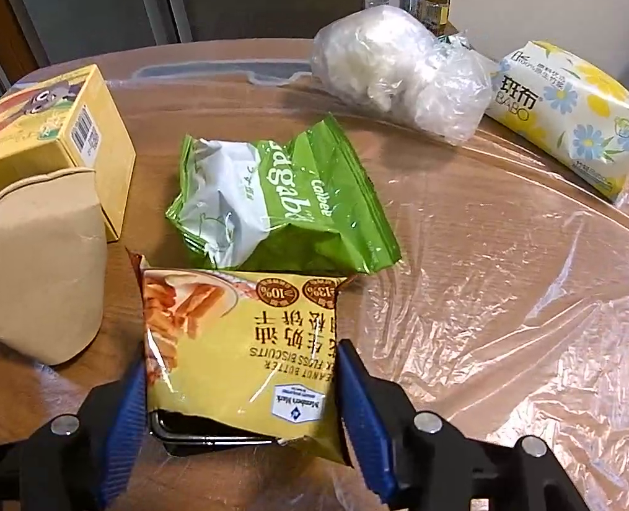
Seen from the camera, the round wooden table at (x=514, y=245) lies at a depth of 18.8 centimetres.
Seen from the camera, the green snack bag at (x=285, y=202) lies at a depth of 16.0 centimetres.
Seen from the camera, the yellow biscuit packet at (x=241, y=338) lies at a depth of 10.1 centimetres.
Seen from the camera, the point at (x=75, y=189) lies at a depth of 13.6 centimetres.
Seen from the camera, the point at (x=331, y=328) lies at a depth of 11.3 centimetres.
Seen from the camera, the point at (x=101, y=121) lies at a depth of 17.0 centimetres.
